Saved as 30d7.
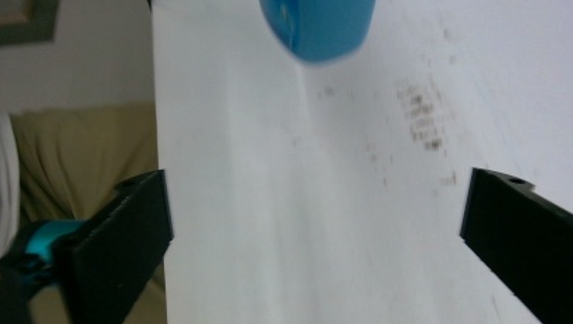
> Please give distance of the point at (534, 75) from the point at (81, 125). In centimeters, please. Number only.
53
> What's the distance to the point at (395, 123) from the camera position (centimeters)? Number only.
28
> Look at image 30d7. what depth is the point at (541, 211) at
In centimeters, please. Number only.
7
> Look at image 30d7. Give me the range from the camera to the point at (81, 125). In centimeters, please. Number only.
41
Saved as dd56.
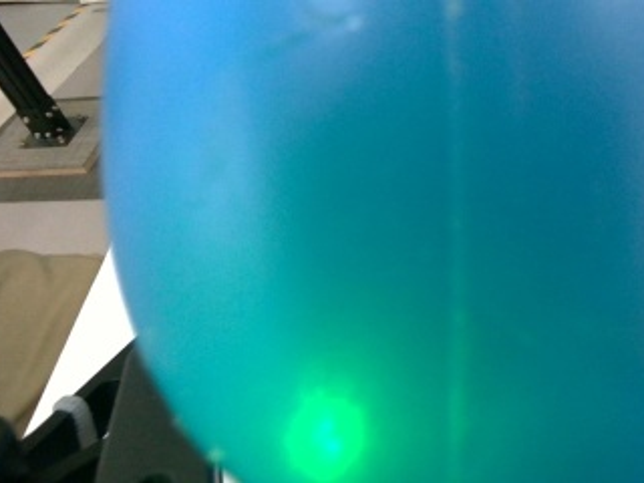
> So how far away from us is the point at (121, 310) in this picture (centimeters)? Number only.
22
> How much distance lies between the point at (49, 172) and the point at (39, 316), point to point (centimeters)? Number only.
137
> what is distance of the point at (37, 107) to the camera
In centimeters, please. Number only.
154
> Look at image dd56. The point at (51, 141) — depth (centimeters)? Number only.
163
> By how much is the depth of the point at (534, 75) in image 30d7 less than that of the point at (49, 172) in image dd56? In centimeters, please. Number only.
124
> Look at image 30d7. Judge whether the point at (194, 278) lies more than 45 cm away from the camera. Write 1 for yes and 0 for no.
0
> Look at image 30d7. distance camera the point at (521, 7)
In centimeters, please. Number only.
32
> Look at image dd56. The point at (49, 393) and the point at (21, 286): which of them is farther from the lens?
point at (21, 286)
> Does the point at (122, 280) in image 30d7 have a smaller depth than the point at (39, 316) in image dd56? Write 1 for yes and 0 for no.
1
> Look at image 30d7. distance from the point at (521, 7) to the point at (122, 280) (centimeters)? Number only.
42
